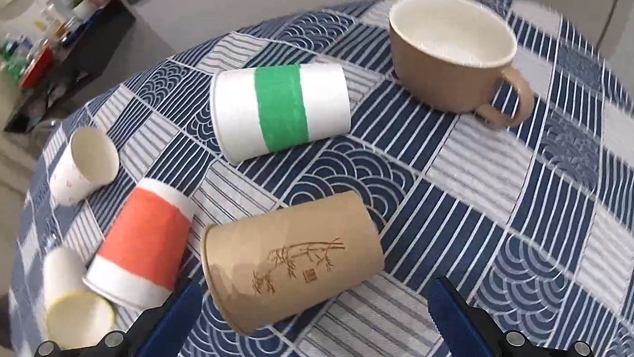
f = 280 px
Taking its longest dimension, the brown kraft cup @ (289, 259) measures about 8.9 cm.
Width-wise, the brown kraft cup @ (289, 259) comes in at 5.6 cm.
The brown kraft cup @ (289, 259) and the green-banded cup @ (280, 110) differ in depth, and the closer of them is the brown kraft cup.
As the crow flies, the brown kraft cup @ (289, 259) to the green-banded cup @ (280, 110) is 9.7 cm.
